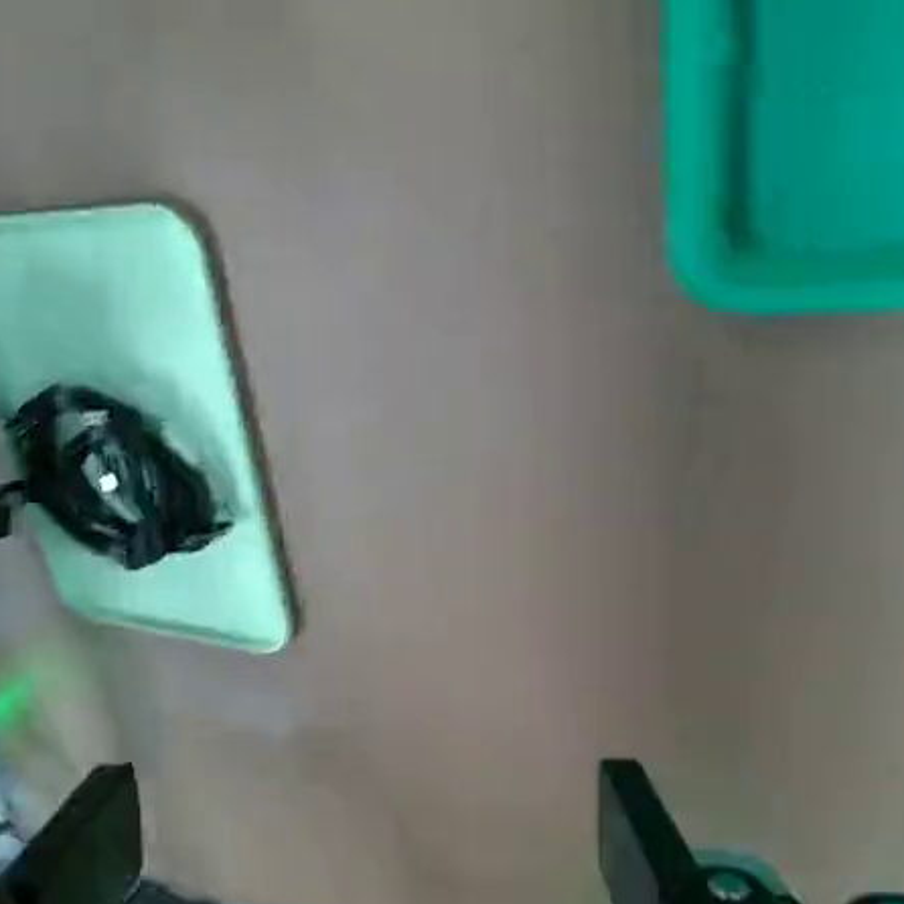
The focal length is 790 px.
need to line the fingers up with the green tray located at (868, 146), which way, left or right?
Answer:
right
Distance from the jaw tips to the green tray located at (868, 146) along the approach axis (millimeters)? No need to be exact. Number only.
Answer:
231
wrist camera vertical offset from the tool axis to the green tray located at (868, 146)
Give it in millimeters. No need to be exact. Number only. Count up as positive.
Answer:
189
